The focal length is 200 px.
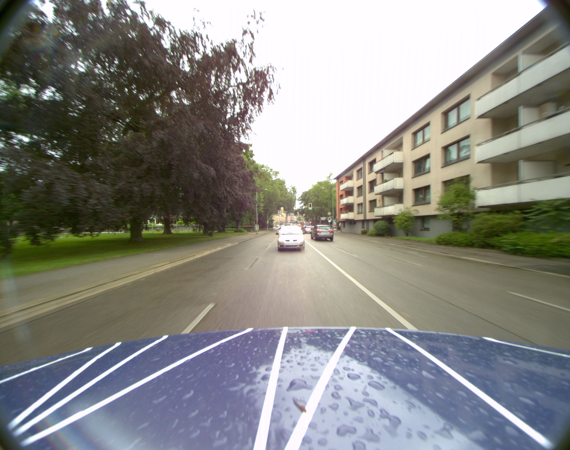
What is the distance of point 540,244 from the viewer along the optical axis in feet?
28.9

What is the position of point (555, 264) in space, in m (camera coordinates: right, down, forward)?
(10.83, 1.50, 8.05)

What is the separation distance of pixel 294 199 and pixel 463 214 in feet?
200

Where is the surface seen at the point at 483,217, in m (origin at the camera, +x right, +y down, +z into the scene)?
(11.07, -0.53, 11.23)

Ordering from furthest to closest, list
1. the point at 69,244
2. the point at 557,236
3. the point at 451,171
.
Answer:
the point at 69,244 > the point at 451,171 > the point at 557,236

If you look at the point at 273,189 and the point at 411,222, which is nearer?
the point at 411,222

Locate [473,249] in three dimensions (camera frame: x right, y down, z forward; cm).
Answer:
(1126, 135, 1203)

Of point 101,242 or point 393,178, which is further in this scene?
point 393,178

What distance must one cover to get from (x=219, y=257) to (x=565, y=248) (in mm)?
15290

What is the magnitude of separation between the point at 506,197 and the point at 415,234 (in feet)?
31.5

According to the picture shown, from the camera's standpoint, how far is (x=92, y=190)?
886 cm

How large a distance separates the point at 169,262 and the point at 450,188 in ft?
57.1

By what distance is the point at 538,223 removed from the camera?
10.5 m

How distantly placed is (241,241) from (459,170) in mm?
19679

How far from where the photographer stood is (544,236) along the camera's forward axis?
10274 millimetres

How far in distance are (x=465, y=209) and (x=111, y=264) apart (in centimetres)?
1935

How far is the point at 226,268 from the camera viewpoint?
838 centimetres

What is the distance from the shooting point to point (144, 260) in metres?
9.28

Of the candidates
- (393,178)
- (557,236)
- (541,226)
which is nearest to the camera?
(557,236)

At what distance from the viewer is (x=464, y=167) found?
46.6 ft

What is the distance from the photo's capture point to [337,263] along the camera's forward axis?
8.61 m

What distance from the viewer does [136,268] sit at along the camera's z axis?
7.58m

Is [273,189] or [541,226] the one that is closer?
[541,226]
